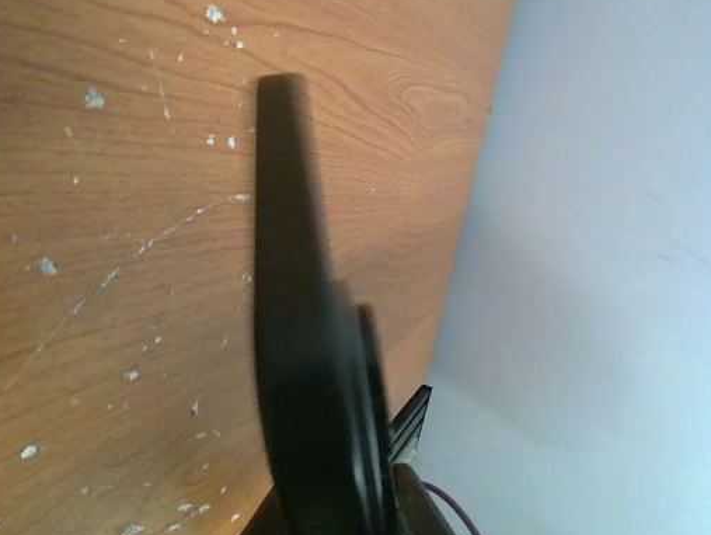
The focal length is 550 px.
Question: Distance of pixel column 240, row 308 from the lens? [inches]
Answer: Roughly 9.5 inches.

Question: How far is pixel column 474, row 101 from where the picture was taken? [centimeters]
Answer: Somewhere near 54.6 centimeters.

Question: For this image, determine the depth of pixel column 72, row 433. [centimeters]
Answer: 16.7 centimeters, roughly.

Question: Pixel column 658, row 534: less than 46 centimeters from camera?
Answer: No.

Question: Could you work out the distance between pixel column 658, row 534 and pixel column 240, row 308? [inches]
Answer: About 26.6 inches, straight-line.

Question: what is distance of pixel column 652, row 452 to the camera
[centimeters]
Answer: 65.1 centimeters.

